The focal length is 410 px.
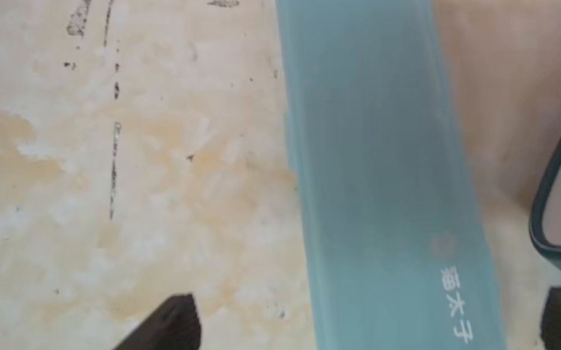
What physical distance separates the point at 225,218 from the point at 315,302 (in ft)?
0.181

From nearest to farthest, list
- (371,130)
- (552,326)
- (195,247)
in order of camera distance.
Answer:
1. (552,326)
2. (371,130)
3. (195,247)

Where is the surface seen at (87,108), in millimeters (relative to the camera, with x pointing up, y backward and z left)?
(33, -222, 92)

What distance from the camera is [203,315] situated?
0.650 ft

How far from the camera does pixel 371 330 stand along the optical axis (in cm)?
16.6

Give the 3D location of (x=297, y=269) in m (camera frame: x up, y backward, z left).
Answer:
(-0.037, -0.192, -0.010)

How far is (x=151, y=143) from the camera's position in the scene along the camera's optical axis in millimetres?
213

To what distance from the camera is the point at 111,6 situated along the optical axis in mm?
229

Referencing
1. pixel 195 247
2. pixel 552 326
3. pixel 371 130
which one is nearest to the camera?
pixel 552 326

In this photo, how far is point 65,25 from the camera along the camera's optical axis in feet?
0.760

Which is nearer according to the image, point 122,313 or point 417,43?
point 417,43

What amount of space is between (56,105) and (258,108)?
0.100 m

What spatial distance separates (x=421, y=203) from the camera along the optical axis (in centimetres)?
17.1

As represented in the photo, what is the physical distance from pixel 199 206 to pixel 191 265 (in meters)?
0.024

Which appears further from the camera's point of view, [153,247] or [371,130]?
[153,247]

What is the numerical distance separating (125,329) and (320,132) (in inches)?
4.44

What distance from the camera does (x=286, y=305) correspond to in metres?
0.192

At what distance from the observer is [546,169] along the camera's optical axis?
164mm

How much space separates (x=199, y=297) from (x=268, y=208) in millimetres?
45

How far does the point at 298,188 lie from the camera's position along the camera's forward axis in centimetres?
19.6

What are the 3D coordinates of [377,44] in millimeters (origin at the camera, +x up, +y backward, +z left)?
(57, -180, -45)

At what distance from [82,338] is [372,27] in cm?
17.8
